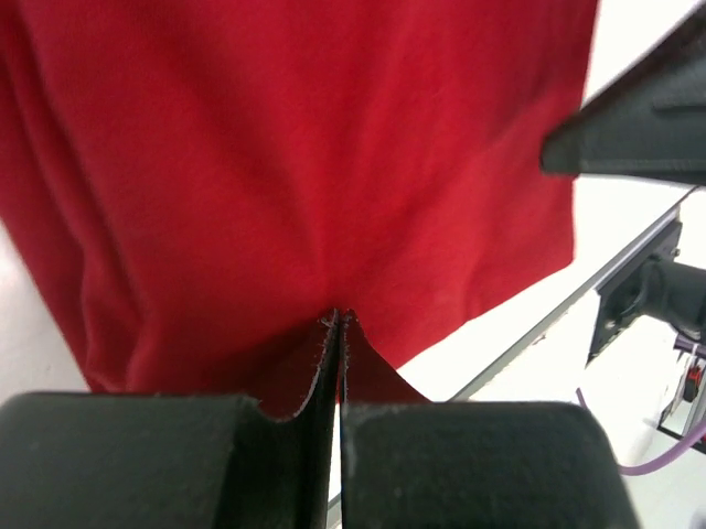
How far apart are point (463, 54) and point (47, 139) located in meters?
0.138

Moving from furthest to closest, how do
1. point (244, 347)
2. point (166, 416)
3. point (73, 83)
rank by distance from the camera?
point (244, 347)
point (73, 83)
point (166, 416)

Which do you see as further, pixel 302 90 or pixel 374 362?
pixel 302 90

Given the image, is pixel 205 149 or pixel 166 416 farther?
pixel 205 149

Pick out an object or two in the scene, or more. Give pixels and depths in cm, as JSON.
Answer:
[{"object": "red cloth", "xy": [297, 164], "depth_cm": 13.0}]

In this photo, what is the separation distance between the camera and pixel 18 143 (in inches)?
3.72

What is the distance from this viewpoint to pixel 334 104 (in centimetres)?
13.5

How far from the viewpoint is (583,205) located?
1.058 feet

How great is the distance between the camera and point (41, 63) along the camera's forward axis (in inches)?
3.49

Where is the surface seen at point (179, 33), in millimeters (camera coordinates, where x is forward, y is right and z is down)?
(99, -42, -55)

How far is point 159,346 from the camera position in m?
0.118

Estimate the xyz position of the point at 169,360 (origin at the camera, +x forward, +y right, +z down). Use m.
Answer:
(0.121, -0.054, 0.026)

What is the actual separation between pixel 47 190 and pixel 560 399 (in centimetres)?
44.8

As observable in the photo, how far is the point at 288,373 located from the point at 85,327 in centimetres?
6.3

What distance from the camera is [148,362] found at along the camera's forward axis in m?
0.118

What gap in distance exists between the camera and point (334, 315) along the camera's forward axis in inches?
5.88

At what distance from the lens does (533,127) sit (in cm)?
20.7

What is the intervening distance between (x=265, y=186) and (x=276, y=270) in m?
0.026
